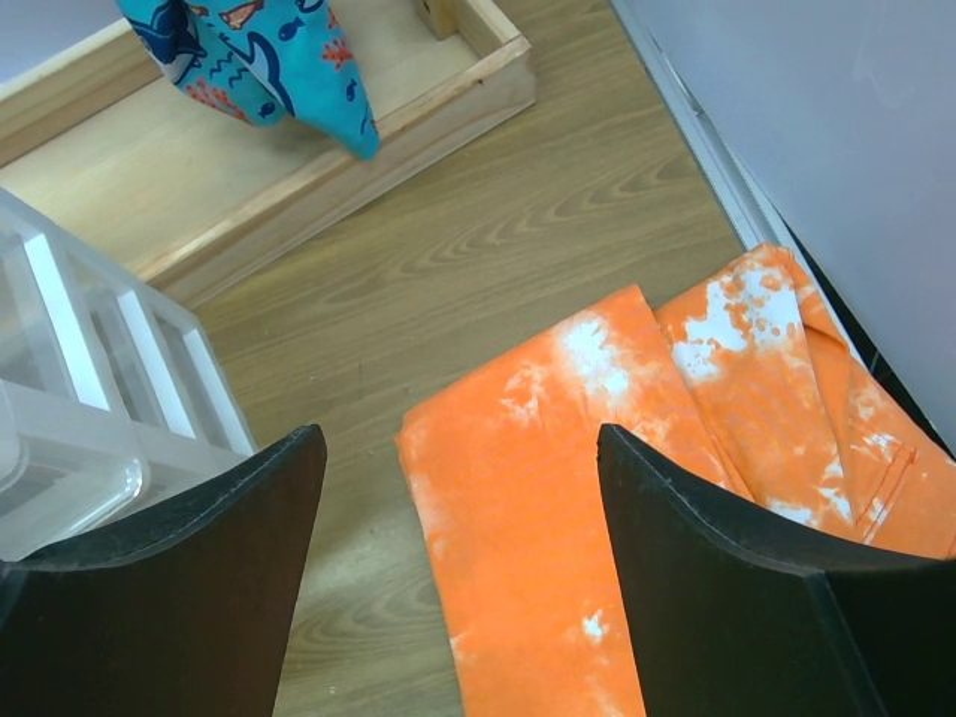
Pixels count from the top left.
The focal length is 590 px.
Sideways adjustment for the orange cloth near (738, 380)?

15.0 cm to the right, more or less.

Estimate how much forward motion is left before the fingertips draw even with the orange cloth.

Still 12.0 cm.

